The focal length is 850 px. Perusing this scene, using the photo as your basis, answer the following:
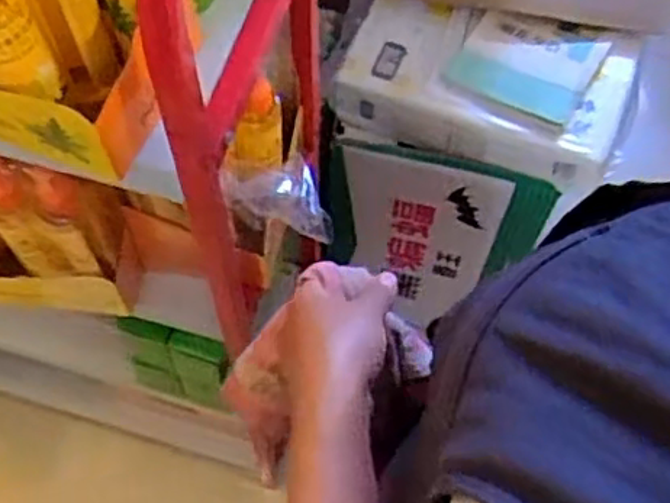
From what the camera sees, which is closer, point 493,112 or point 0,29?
point 0,29

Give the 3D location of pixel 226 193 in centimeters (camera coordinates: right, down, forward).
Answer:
(-8.9, -4.8, 69.8)

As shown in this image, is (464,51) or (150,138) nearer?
(150,138)

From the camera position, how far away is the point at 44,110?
47.8cm

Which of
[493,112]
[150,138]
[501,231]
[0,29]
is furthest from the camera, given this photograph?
[501,231]

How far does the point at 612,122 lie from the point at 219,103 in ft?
1.942

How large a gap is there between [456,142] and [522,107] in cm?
9.6

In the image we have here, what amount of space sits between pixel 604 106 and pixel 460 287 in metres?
0.420

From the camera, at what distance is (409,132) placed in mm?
1073

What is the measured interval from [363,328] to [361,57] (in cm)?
61.3

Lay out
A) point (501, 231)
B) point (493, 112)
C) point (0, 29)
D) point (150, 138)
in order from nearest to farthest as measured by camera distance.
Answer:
point (0, 29) → point (150, 138) → point (493, 112) → point (501, 231)

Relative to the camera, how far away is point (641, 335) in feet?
0.720

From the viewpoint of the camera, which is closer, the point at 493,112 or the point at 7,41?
the point at 7,41

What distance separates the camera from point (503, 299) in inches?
11.92

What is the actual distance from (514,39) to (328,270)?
0.592 meters

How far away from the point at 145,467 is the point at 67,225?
1.098 m

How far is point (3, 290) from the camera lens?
78.1 centimetres

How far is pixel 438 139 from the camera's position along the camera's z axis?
1.070 metres

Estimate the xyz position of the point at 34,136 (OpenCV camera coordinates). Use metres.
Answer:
(-0.186, -0.071, 0.524)

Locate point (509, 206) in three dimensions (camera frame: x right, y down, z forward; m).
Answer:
(0.228, -0.059, 1.103)

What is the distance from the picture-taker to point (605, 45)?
1.022 m

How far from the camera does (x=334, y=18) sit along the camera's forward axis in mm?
1210

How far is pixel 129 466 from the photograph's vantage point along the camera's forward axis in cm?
165.4
